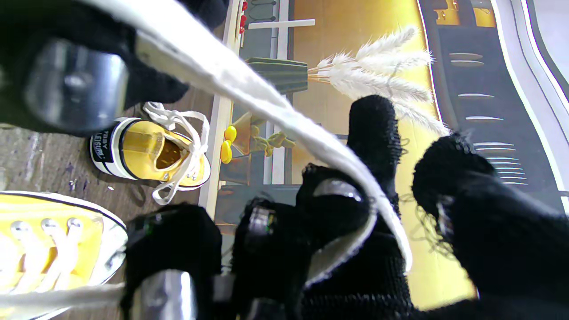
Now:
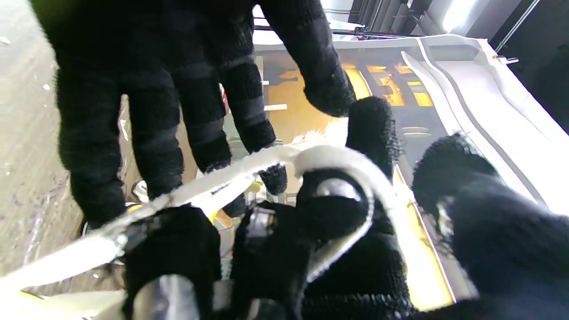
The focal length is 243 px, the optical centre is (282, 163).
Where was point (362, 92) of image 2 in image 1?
[407, 8]
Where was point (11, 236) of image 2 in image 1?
[10, 138]
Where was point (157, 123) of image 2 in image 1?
moved
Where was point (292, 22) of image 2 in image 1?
out of view
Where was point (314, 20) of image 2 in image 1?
out of view
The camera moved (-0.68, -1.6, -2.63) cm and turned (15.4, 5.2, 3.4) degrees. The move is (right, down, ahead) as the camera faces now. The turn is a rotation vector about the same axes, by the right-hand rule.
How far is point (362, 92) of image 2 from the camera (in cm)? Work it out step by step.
Match in image 1: (407, 8)
Lens distortion: small
Corrected for the turn = (407, 8) rotated by (-15.4, -5.2, -3.4) degrees = (361, 87)
Disparity in y = 87 − 92 = -5 px, too small to triangulate
Depth by eye ≈ 76.2 cm
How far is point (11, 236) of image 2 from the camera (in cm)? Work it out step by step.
Match in image 1: (10, 138)
Lens distortion: too large to triangulate
Depth by eye ≈ 16.8 cm
